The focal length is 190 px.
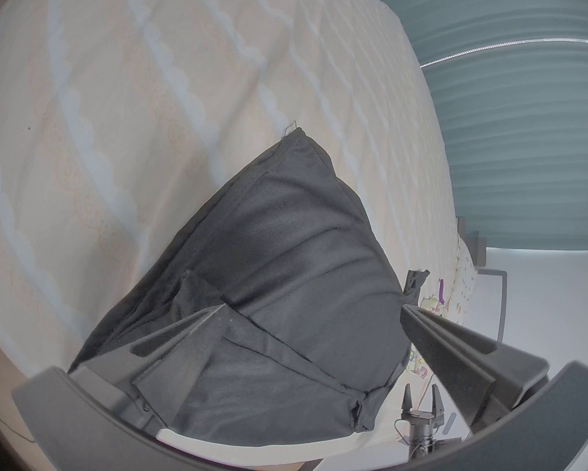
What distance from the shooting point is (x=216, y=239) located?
0.133 meters

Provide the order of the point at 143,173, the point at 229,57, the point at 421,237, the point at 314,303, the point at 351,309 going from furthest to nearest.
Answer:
the point at 421,237 > the point at 351,309 > the point at 314,303 > the point at 229,57 > the point at 143,173

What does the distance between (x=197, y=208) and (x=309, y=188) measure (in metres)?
0.099

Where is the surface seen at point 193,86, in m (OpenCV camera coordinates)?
(-0.081, -0.112, 0.111)

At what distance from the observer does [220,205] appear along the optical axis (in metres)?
0.134

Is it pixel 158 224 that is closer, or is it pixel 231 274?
pixel 158 224

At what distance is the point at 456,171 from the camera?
44.50 inches

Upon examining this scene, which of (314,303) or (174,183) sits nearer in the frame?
(174,183)

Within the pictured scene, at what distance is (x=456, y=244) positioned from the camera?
104.6 cm

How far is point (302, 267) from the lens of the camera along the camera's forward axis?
0.606 feet

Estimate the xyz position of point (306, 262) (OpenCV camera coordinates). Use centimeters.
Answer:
(1.2, 2.7, 18.7)

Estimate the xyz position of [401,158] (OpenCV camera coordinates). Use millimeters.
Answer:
(233, -165, 348)

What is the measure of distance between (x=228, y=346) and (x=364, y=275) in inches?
7.85

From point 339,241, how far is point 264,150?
0.421ft

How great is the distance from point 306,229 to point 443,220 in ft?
2.752

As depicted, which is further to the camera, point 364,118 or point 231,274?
point 364,118

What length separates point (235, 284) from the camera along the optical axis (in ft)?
0.462

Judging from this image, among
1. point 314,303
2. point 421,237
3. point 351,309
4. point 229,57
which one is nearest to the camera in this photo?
point 229,57

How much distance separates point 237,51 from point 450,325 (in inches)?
9.82

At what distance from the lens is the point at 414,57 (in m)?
0.545

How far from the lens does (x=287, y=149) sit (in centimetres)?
15.9

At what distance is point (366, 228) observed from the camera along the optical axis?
0.773 feet

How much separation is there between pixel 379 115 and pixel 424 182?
30.7 centimetres
